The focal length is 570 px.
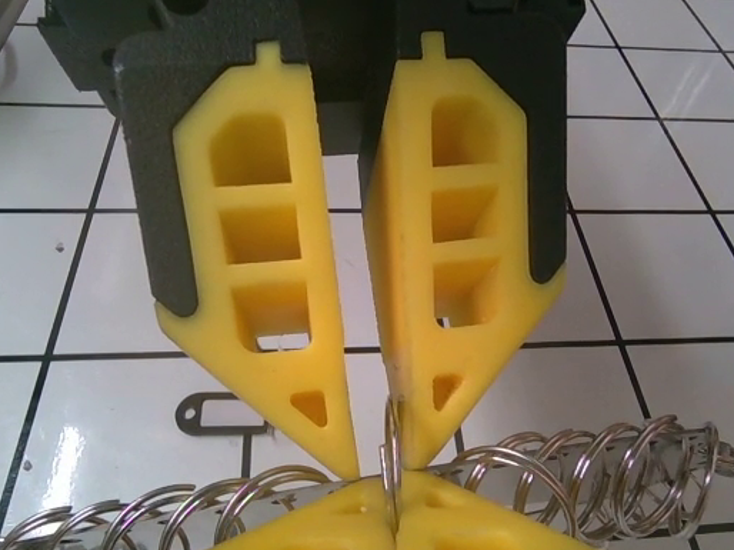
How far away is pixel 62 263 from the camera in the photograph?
316 millimetres

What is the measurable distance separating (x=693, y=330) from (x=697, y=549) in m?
0.124

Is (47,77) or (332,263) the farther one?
(47,77)

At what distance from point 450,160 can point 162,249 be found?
48 millimetres

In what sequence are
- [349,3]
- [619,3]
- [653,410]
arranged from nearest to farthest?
[349,3] < [653,410] < [619,3]

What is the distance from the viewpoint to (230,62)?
80 mm

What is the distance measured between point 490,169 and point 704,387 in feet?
0.901

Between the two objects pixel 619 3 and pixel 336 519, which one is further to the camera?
pixel 619 3

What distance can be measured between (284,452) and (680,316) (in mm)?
237

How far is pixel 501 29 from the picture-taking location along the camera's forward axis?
8.5cm

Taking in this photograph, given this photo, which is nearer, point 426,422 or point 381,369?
point 426,422

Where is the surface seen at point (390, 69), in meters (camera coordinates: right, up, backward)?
(0.004, 0.031, -0.086)

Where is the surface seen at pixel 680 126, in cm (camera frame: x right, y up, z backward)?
(24.4, 11.6, -43.5)

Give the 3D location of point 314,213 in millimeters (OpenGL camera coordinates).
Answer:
(-7, 9, -82)

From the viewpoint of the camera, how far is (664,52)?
0.500 meters

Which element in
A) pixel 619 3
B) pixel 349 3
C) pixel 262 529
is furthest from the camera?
pixel 619 3

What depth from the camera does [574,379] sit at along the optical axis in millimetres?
292

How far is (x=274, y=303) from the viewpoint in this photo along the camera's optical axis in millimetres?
87

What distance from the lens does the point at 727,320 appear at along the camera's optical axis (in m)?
0.322

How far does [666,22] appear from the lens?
0.534 m

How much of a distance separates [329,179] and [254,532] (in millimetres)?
315

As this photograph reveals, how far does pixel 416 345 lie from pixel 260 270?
26 mm

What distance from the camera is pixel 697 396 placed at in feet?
0.952
